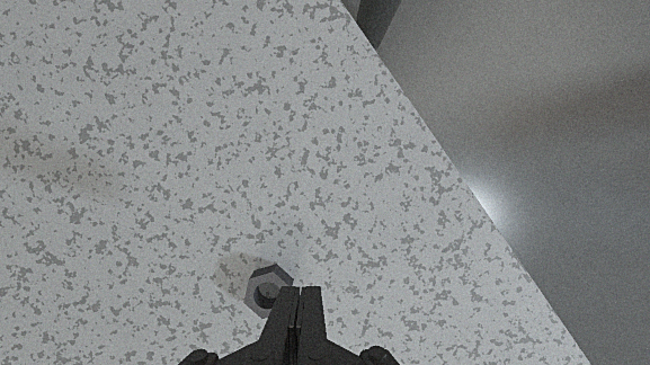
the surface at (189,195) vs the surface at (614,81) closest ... The surface at (189,195).
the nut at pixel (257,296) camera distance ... 18.7 centimeters.
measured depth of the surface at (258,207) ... 18.9 centimeters.
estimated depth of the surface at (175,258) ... 19.2 centimeters.
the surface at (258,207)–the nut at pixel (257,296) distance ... 5.4 centimeters.
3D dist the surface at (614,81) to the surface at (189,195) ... 128.4 centimeters.
